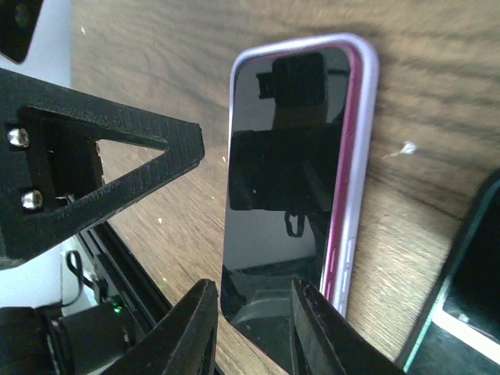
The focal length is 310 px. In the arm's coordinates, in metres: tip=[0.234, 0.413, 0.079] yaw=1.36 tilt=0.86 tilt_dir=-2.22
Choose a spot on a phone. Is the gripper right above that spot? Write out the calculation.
Phone: at (302, 99)
Going straight down, the gripper lands at: (333, 262)
Gap right in the picture ≈ -0.015 m
Gap up in the picture ≈ 0.067 m
Picture right, in the arm's axes = (cos(yaw), sin(yaw)) = (cos(1.36), sin(1.36)) = (0.209, 0.978)
Picture up, in the arm's axes = (-sin(yaw), cos(yaw)) = (-0.978, 0.209)
Move = gap right * picture right + gap up * picture up = -0.015 * (0.209, 0.978) + 0.067 * (-0.978, 0.209) = (-0.069, -0.001) m
Goal = tip + move = (0.234, 0.413) + (-0.069, -0.001) = (0.165, 0.412) m
Length of the move = sqrt((-0.069)^2 + (-0.001)^2) = 0.069 m
Lined up (within 0.02 m)? 0.069 >= 0.02, so no
